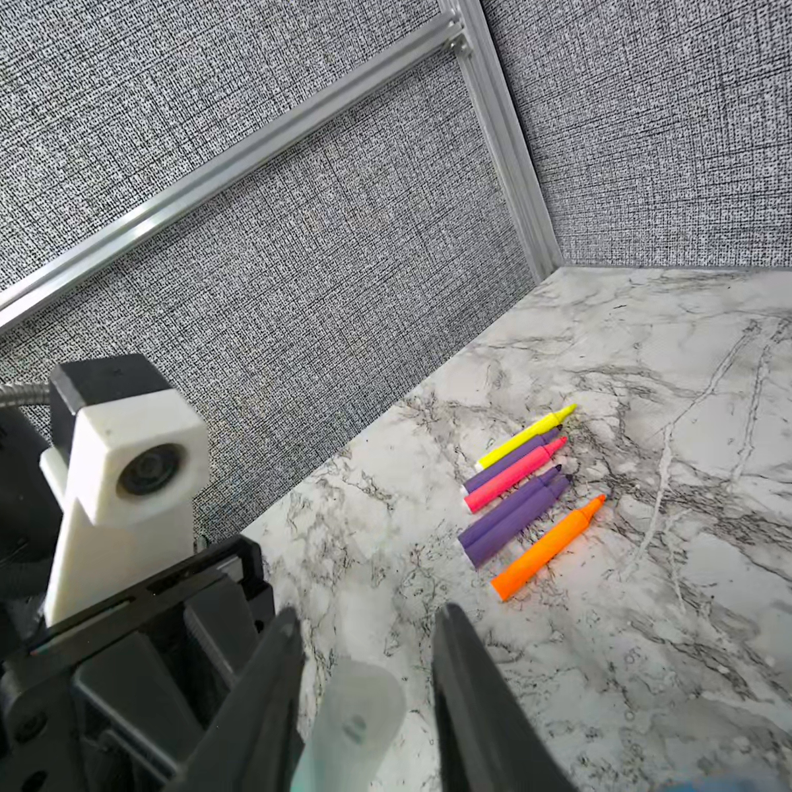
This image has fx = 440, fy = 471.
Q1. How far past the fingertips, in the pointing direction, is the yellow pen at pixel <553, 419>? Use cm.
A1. roughly 33.8 cm

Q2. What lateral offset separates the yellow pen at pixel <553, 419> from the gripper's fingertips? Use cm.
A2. right: 18.6 cm

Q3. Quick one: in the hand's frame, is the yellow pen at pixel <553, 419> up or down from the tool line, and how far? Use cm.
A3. down: 14.8 cm

